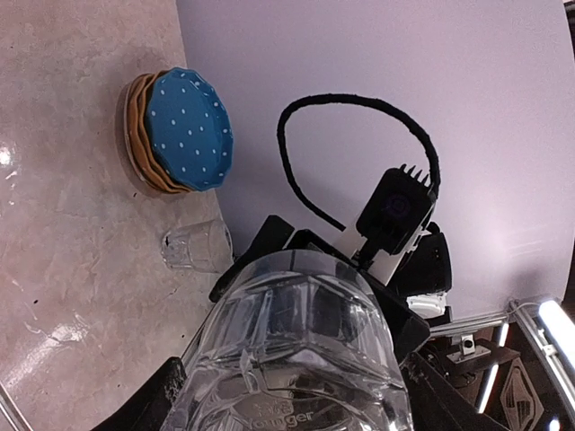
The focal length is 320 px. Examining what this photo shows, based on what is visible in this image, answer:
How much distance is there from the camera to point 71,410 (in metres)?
0.235

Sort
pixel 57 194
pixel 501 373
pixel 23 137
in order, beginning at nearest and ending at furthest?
pixel 23 137 < pixel 57 194 < pixel 501 373

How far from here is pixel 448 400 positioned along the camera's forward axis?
0.068m

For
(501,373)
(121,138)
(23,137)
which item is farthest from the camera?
(501,373)

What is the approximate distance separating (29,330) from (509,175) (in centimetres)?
89.8

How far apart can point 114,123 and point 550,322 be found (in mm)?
970

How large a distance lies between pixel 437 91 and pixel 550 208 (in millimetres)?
439

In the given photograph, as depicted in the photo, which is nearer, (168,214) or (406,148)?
(168,214)

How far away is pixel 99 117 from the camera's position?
349mm

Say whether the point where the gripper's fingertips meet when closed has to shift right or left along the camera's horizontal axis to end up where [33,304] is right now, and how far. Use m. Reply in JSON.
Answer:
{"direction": "left", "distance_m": 0.247}

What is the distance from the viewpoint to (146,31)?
0.452 meters

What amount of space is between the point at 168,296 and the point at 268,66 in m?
0.503

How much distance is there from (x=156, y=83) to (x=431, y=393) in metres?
0.446

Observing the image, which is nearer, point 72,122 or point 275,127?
point 72,122

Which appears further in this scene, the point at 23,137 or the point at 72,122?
the point at 72,122

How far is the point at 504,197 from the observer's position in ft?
2.115

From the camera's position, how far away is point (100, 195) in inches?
13.61

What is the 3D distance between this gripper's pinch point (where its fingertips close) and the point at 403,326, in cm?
12.8

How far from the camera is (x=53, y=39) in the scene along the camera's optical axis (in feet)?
0.855

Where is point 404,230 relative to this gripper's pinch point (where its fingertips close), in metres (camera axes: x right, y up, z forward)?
(0.071, 0.042, 0.093)

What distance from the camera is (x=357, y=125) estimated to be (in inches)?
25.66

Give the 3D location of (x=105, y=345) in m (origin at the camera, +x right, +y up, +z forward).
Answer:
(-0.217, -0.153, 0.313)

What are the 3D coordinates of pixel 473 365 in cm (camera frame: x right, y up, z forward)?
(49.3, -40.0, 68.4)

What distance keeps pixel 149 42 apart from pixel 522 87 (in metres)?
0.786

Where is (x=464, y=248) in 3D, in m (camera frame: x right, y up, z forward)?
(0.436, -0.079, 0.705)

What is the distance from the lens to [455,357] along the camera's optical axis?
76.0 centimetres

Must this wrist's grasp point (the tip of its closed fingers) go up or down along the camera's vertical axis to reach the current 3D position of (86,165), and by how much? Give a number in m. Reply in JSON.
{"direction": "up", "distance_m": 0.112}
